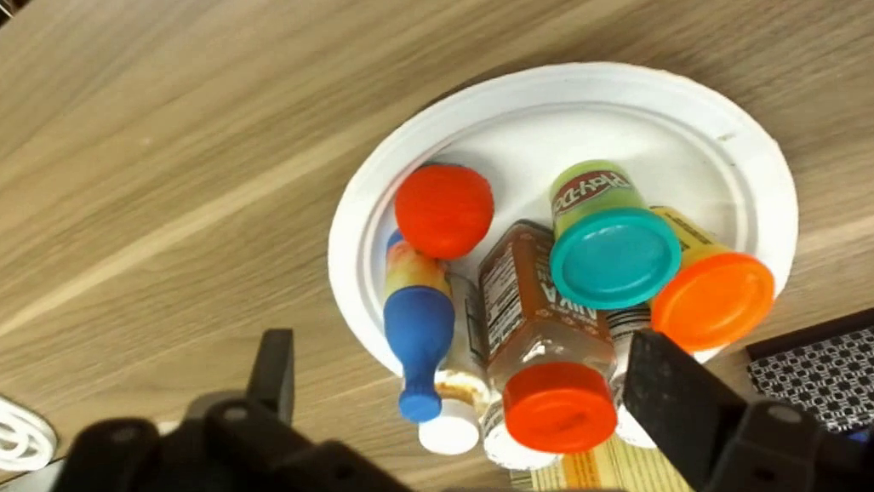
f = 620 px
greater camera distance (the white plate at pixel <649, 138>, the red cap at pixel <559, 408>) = The white plate.
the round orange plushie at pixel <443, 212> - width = 4.3 centimetres.
